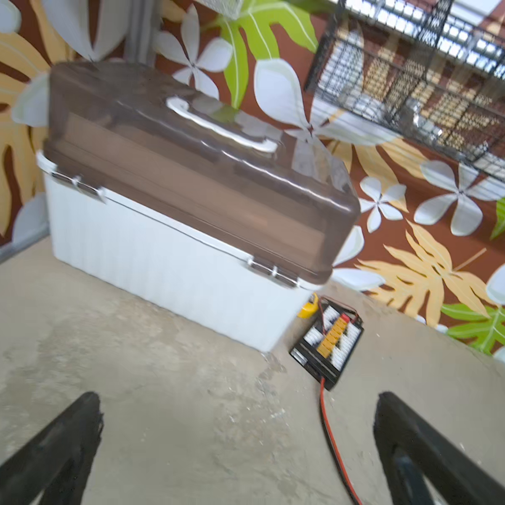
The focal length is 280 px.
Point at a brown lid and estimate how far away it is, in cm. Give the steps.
Location: (149, 139)
Edges: (50, 95), (351, 228)
Size in the image = sqrt((351 - 50)^2 + (228 - 95)^2) = 329 px
Physical size: about 30.2 cm
Depth = focal length * physical size / size in the image = 280 * 30.2 / 329 = 25.7 cm
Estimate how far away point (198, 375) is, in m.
0.32
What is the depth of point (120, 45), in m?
0.47
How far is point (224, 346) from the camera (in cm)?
36.2
